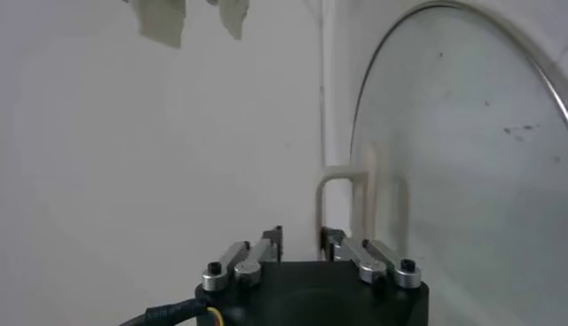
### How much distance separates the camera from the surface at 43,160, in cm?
56.5 centimeters

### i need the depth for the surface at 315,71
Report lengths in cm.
56.2 centimeters

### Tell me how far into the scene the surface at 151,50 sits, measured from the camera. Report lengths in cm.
54.1 centimeters

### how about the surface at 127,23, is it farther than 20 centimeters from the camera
Yes

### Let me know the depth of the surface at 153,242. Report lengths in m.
0.616 meters

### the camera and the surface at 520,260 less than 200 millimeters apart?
Yes

